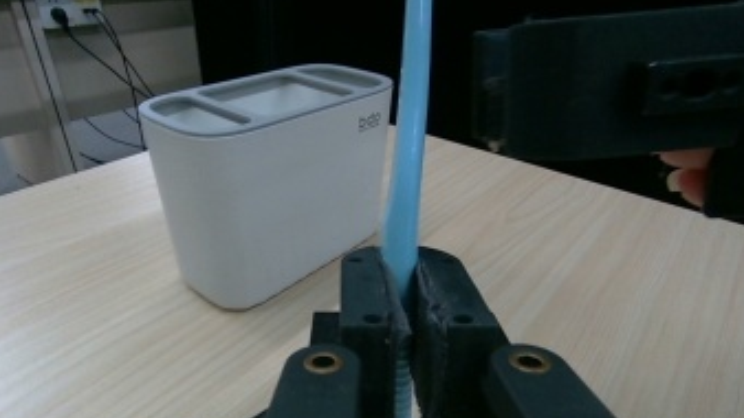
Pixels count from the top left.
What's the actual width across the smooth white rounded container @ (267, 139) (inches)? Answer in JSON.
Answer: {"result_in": 5.5}
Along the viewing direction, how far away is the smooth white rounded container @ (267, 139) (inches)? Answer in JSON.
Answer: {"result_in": 9.1}
